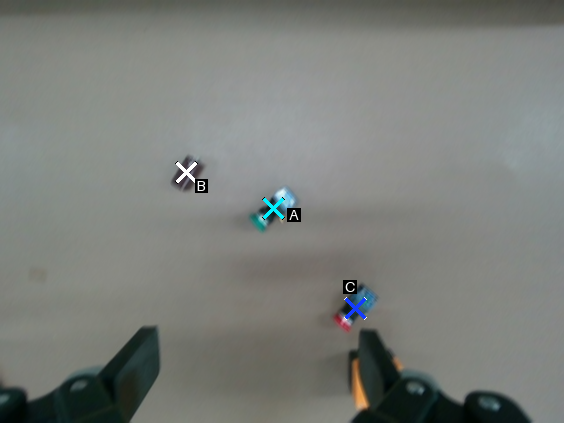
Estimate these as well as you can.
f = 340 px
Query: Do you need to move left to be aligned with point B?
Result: Yep.
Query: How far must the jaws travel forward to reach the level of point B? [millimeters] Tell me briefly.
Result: About 394 mm, forward only.
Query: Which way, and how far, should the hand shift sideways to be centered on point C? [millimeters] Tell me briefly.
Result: 136 mm right, approximately.
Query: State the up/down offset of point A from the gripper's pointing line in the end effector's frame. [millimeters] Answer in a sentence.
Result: Move 20 mm up.
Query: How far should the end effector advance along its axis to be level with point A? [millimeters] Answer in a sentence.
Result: Point A is 397 mm ahead.
